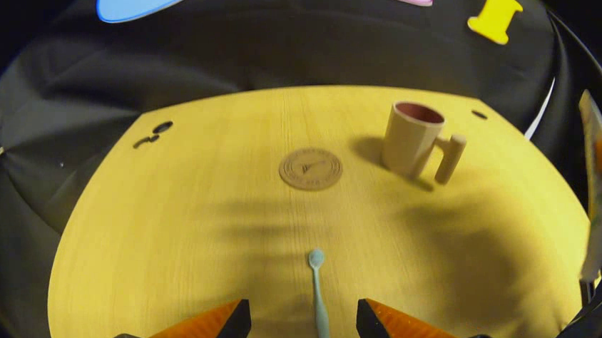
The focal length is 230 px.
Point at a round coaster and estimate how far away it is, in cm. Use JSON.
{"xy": [310, 166], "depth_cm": 34.0}
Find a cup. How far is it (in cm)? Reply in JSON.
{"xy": [415, 121], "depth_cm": 24.9}
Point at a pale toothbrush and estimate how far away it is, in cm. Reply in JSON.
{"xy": [317, 257], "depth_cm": 23.7}
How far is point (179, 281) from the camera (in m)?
0.21
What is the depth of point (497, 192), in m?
0.30
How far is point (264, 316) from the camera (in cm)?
19.2
